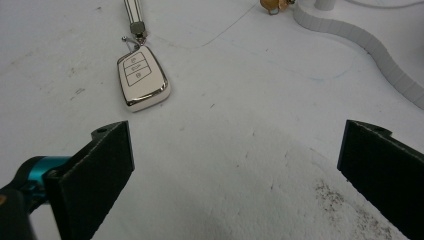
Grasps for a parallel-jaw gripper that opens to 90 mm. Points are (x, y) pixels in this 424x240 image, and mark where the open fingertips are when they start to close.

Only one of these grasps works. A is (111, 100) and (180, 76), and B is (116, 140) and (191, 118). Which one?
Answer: A

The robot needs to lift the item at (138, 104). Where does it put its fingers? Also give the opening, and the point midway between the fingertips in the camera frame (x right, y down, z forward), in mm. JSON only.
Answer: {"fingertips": [[110, 92], [173, 68]], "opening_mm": 61, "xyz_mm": [-64, -37, 202]}

